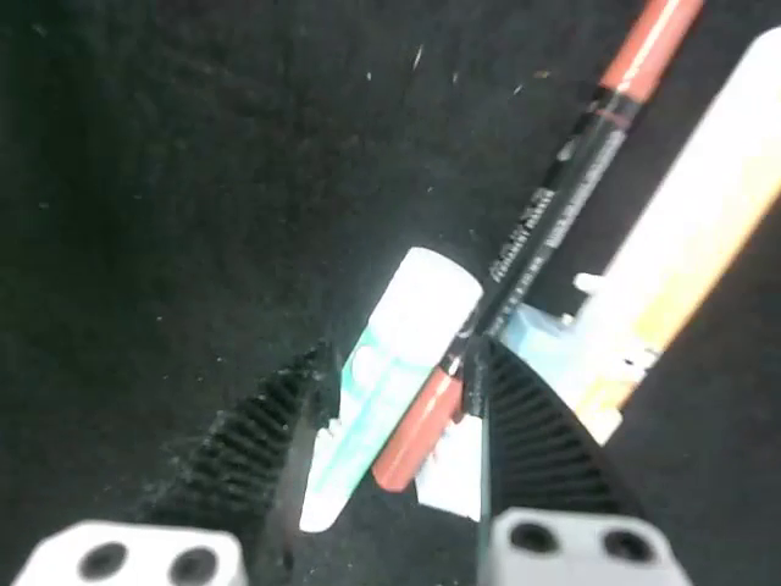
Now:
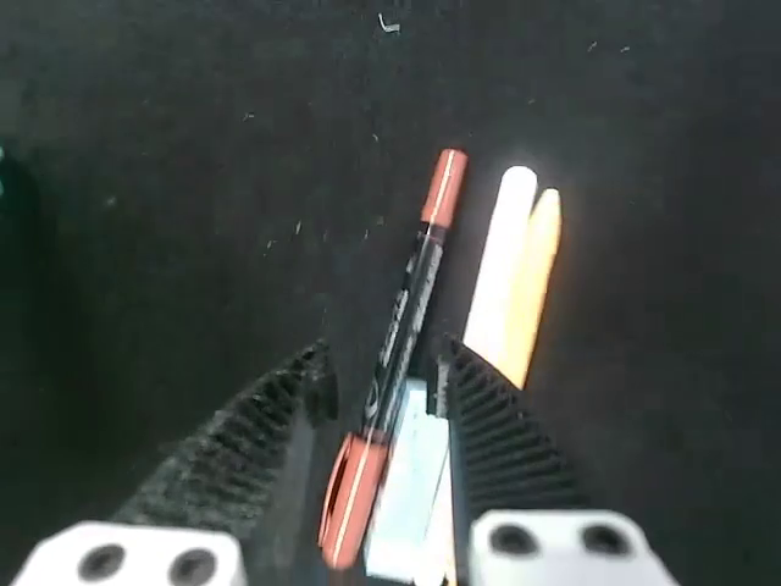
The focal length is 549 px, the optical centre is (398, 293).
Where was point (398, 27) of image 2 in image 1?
out of view
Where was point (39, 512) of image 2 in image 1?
[23, 352]
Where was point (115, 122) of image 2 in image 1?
out of view
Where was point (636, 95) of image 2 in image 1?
out of view
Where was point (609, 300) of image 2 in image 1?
out of view
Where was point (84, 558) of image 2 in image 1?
on the gripper
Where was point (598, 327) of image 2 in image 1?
out of view
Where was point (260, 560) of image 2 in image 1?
on the gripper
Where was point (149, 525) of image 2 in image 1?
on the gripper
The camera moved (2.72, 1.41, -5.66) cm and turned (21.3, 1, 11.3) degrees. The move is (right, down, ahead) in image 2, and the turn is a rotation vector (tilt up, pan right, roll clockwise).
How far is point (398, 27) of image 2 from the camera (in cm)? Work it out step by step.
In image 1: out of view, so can't triangulate
Depth by eye: about 18.6 cm
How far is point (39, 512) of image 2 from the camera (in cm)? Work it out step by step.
In image 1: (23, 352)
Lens distortion: small
Corrected for the turn = (23, 352) rotated by (-21.3, -1, -11.3) degrees = (-5, 671)
Disparity in y = 671 - 512 = 159 px
Pixels from centre = 671 - 293 = 378 px
Depth = (focal length * move down - pixels from centre * move ahead) / disparity = (549 * 1.41 - 378 * (-5.66)) / 159 = (774.09 - (-2139.48)) / 159 = 2913.57 / 159 = 18.3 cm
